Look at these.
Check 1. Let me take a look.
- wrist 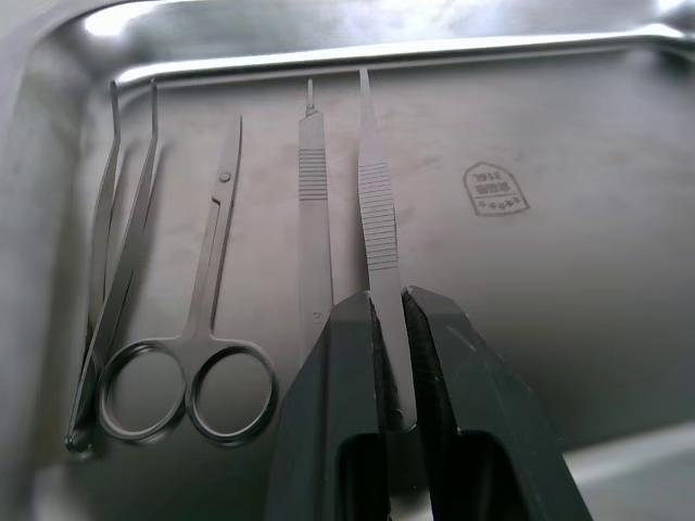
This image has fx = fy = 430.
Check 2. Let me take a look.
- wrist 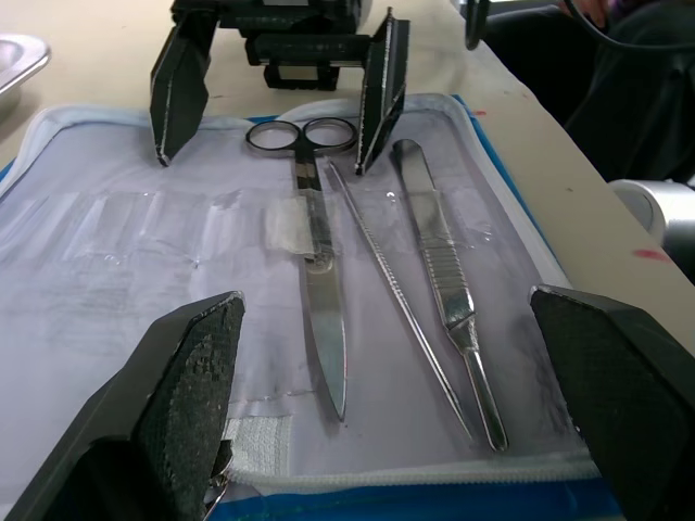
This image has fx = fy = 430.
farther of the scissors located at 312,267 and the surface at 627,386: The scissors located at 312,267.
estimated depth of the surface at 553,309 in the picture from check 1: 112mm.
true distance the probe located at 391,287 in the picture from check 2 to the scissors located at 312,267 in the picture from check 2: 23mm.
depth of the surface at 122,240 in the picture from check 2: 129mm.
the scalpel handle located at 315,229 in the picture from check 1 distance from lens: 118mm.
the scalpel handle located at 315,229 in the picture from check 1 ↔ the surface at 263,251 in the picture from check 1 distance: 15mm.
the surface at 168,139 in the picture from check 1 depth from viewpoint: 138mm.
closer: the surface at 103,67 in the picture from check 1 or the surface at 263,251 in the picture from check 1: The surface at 263,251 in the picture from check 1.
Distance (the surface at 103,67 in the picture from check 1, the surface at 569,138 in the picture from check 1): 164mm.
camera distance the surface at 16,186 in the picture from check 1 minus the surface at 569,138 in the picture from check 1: -41mm.
